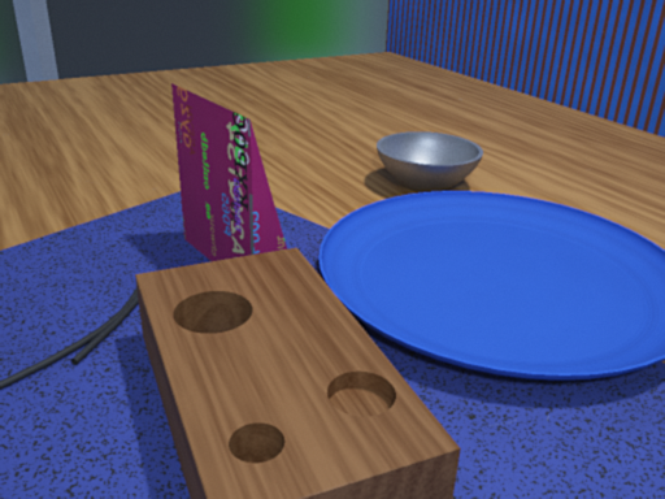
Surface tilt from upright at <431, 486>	0 degrees
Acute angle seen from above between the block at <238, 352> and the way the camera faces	24 degrees
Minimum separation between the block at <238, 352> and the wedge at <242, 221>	0.02 m
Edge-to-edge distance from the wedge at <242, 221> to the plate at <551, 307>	0.02 m
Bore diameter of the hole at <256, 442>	0.02 m
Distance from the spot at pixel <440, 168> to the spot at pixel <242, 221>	0.21 m
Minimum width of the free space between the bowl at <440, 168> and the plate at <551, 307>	0.02 m
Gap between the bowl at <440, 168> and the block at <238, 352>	0.19 m
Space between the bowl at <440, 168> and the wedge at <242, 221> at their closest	0.16 m
